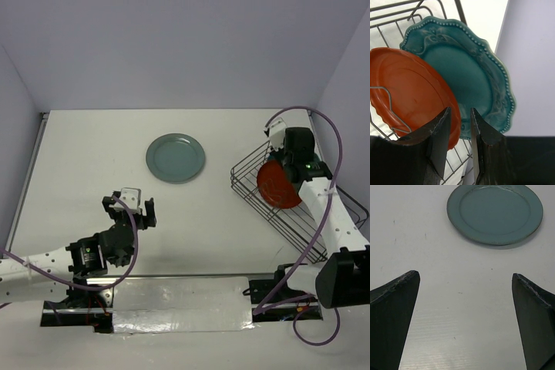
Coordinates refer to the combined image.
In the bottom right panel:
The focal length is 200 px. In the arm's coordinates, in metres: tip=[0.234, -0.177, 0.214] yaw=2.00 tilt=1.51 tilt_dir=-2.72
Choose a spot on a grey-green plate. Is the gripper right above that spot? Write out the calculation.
Grey-green plate: pixel (494, 212)
Spot straight below the gripper: (462, 340)
Gap right in the image ≈ 0.066 m
Gap up in the image ≈ 0.276 m
Image right, in the arm's axes = (cos(yaw), sin(yaw)) = (cos(2.00), sin(2.00)) = (-0.416, 0.909)
Image up, in the arm's axes = (-sin(yaw), cos(yaw)) = (-0.909, -0.416)
Move = gap right × image right + gap up × image up = 0.066 × (-0.416, 0.909) + 0.276 × (-0.909, -0.416) = (-0.278, -0.055) m
Goal = tip + move = (0.234, -0.177) + (-0.278, -0.055) = (-0.044, -0.232) m
Length of the move = √((-0.278)² + (-0.055)²) = 0.283 m
Lined up (within 0.02 m)? 0.283 ≥ 0.02, so no
